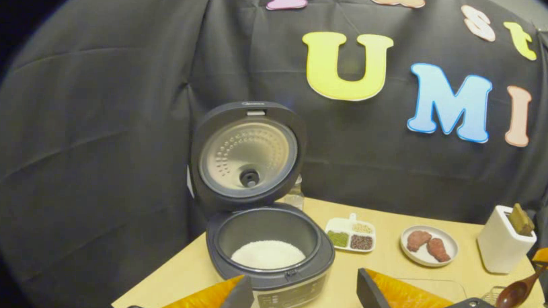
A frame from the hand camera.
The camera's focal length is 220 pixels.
The camera is separated from the rice cooker near column 267, row 263 by 42.5 centimetres.
The distance from the camera to the spot at pixel column 168, row 101 exceeds that to the spot at pixel column 468, row 287 by 59.8 centimetres.
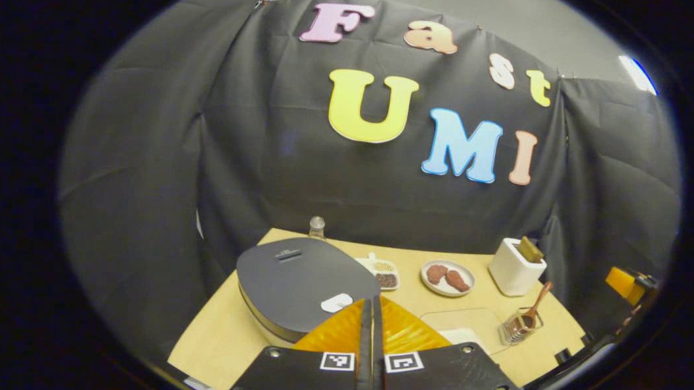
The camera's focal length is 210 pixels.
The camera is separated from the spot at pixel column 299, row 324 by 24.2 centimetres.
The distance from the camera to the spot at pixel column 384, row 64 exceeds that to the rice cooker near column 301, row 281 by 38.6 centimetres.
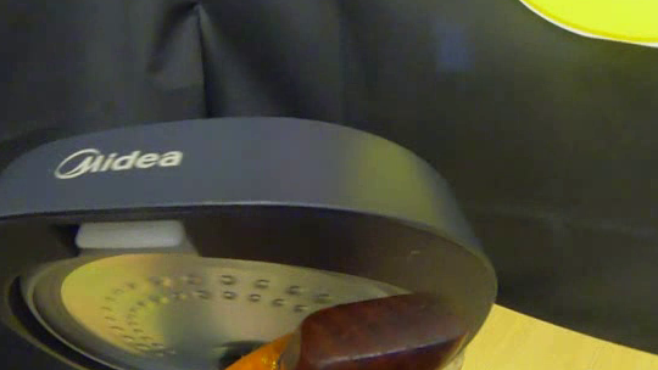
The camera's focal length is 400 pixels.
The camera is separated from the wooden spoon near column 361, row 364 by 6.5 centimetres.
